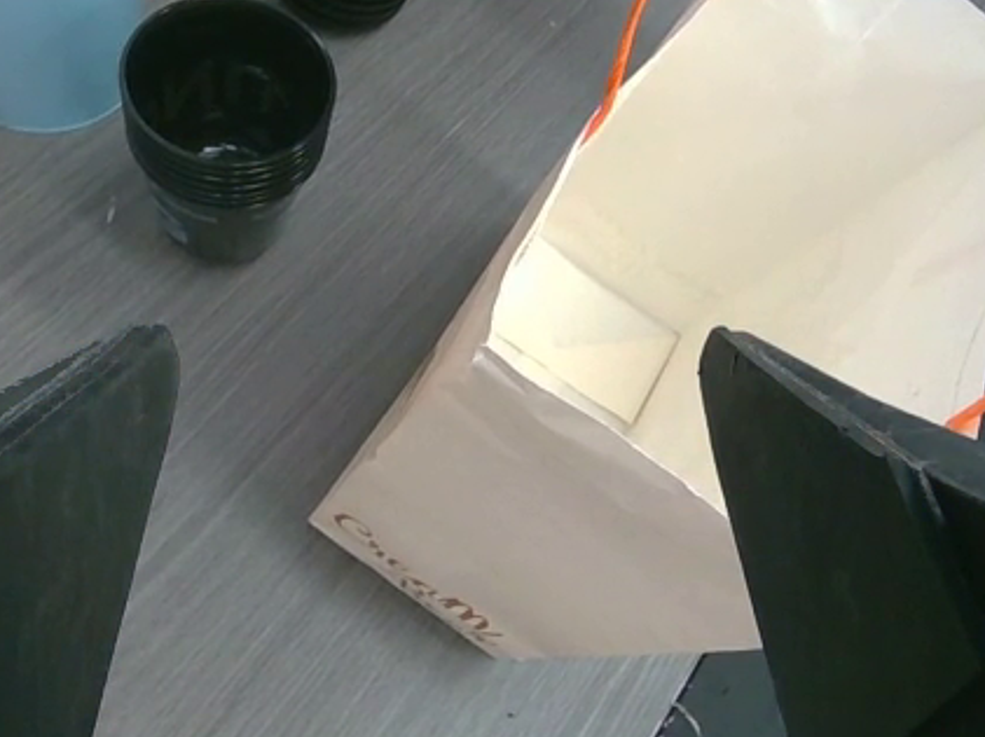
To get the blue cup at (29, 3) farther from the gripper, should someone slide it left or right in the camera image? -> left
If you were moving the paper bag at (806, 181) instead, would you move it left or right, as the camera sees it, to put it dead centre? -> left
